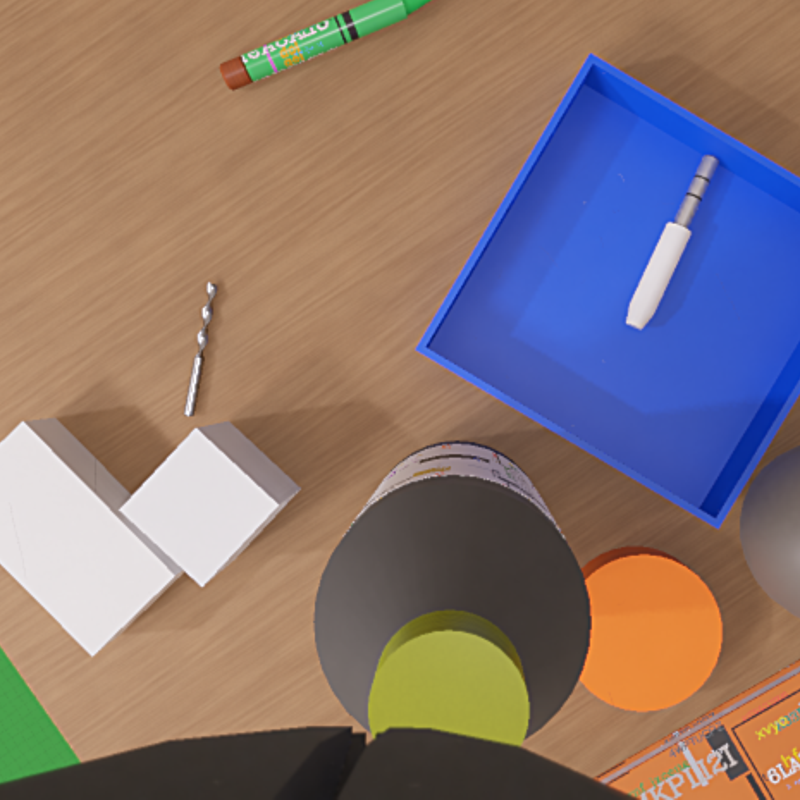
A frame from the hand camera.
> Estimate the sideways and vertical offset of the cube at column 210, row 499 from the gripper's line of sight. In inches, please. Reply in plain English.
Correction is 3 inches left and 0 inches up.
> Is the cap at column 647, row 628 positioned to the left or right of the gripper in this frame? Reply in plain English.
Right.
> Measure how far the drill bit at column 198, row 356 is from the gripper's fingertips. In inches, please. Reply in plain English.
That's about 10 inches.
> Give the horizontal offset in the image from the fingertips to the block at column 62, row 532. In inches, please. Reply in plain English.
Around 5 inches left.
> Depth to the block at column 62, row 532, please. In inches, please. Reply in plain English.
Looks like 12 inches.
> In the eye-in-hand camera, how far vertically is the plug at column 670, row 248 from the gripper's approach line? In inches, please. Reply in plain English.
4 inches up in the wrist view.
